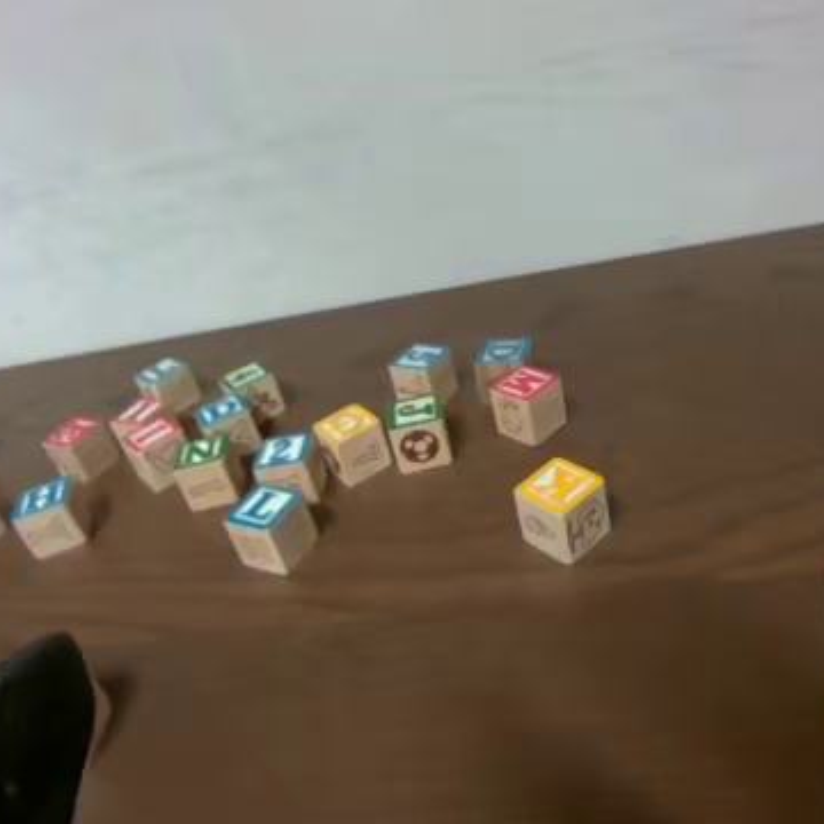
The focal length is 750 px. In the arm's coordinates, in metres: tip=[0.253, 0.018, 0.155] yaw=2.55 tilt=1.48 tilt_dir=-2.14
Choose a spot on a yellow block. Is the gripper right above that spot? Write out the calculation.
Yellow block: pixel (349, 422)
Spot straight below the gripper: below the picture
Offset right in the picture: about -0.079 m
Offset up in the picture: about 0.286 m
Picture right, in the arm's axes = (cos(yaw), sin(yaw)) = (cos(2.55), sin(2.55)) = (-0.830, 0.558)
Picture up, in the arm's axes = (-sin(yaw), cos(yaw)) = (-0.558, -0.830)
Move = offset right * picture right + offset up * picture up = -0.079 * (-0.830, 0.558) + 0.286 * (-0.558, -0.830) = (-0.094, -0.281) m
New position = tip + move = (0.253, 0.018) + (-0.094, -0.281) = (0.159, -0.263) m
Length of the move = sqrt((-0.094)^2 + (-0.281)^2) = 0.296 m
Lined up (within 0.02 m)? 0.296 >= 0.02, so no
